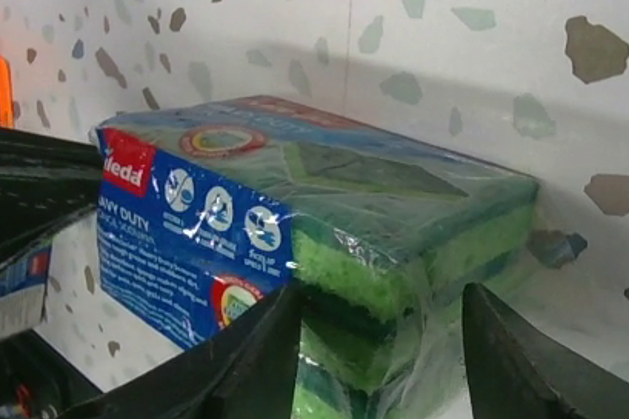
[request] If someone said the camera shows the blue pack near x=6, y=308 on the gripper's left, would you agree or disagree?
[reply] agree
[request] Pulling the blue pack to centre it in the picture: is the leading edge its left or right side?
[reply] right
